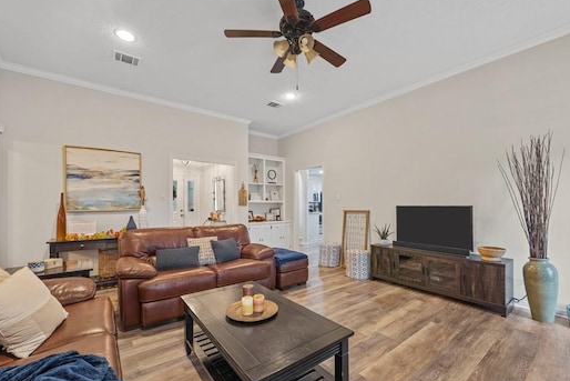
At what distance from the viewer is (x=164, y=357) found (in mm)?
2041

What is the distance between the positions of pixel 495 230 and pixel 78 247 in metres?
5.54

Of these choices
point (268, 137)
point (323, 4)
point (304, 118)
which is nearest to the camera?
point (323, 4)

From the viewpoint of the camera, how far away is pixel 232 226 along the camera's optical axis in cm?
389

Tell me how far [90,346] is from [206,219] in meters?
5.66

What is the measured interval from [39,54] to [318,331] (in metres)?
4.46

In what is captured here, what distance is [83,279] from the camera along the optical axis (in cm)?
220

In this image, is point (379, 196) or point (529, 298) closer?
point (529, 298)

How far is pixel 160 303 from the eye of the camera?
2523 mm

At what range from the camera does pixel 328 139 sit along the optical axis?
5.56 meters

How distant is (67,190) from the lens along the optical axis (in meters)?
3.85

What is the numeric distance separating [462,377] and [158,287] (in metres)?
2.65

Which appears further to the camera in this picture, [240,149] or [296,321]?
[240,149]

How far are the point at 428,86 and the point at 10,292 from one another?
491 cm

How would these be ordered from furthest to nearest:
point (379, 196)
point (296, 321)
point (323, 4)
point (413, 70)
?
point (379, 196), point (413, 70), point (323, 4), point (296, 321)

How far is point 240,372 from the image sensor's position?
4.03ft

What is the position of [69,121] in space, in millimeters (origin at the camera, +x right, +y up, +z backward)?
(-3187, 1004, -3926)

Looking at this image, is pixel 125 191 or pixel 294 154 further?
pixel 294 154

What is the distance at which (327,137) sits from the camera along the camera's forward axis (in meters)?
5.58

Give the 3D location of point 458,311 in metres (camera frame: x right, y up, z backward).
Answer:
(1.96, -1.37, -2.81)

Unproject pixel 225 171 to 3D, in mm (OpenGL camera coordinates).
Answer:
(-1324, 405, -5857)

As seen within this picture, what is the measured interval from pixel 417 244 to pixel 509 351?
66.1 inches

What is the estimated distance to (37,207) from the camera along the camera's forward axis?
12.0 feet
